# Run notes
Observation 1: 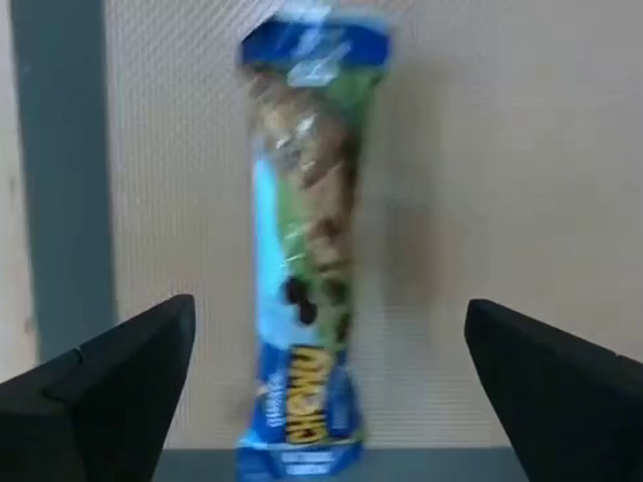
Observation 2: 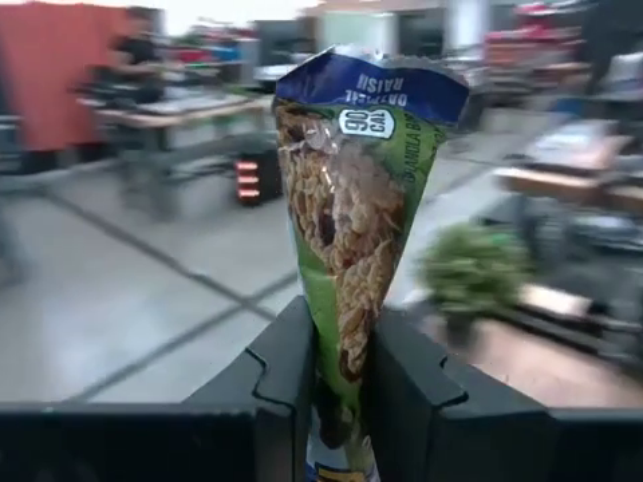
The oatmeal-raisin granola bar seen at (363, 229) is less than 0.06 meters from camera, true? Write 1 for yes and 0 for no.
0
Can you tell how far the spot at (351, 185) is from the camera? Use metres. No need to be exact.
0.09 meters
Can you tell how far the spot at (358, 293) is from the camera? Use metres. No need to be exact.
0.08 meters
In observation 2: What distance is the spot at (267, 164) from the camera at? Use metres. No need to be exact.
4.28 meters
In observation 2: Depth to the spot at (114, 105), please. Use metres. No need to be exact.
3.71 meters
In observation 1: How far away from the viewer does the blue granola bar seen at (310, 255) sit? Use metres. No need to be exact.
0.13 meters
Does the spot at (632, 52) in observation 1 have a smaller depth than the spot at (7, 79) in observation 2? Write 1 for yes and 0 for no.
1
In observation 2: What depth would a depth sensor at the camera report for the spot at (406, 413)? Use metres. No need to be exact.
0.07 meters
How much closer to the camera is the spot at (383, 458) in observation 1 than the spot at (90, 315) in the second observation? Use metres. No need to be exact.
2.27 meters
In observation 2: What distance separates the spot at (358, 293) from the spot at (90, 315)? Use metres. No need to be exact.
2.74 meters
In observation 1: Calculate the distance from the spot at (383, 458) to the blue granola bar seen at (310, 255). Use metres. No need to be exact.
0.09 meters
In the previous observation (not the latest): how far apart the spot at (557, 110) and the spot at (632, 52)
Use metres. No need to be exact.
0.03 meters
